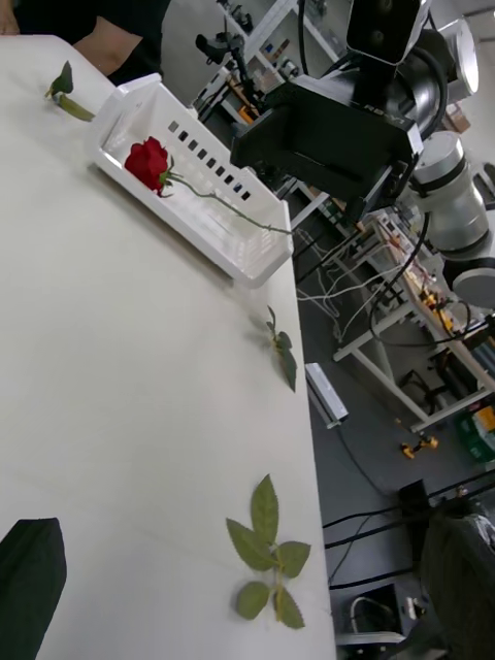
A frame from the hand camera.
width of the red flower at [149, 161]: 58 millimeters
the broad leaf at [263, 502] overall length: 70 millimeters
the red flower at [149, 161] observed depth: 614 millimeters
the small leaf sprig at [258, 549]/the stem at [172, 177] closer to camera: the small leaf sprig
